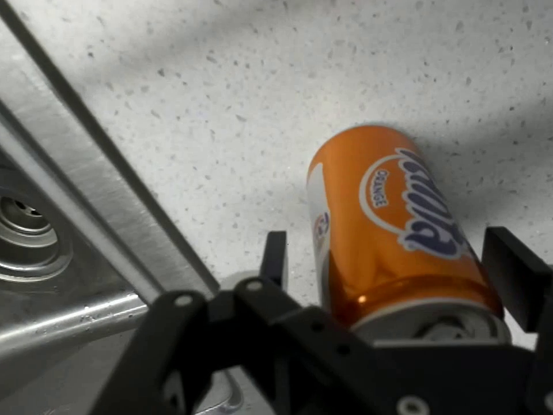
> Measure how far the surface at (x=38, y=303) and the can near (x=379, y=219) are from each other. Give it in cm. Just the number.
43.0
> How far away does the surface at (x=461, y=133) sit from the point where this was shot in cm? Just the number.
19.2
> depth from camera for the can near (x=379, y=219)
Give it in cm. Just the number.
13.5
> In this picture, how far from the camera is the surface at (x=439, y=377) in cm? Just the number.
8.3
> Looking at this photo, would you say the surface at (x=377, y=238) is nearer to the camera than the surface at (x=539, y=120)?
yes
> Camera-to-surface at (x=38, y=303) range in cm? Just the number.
45.1
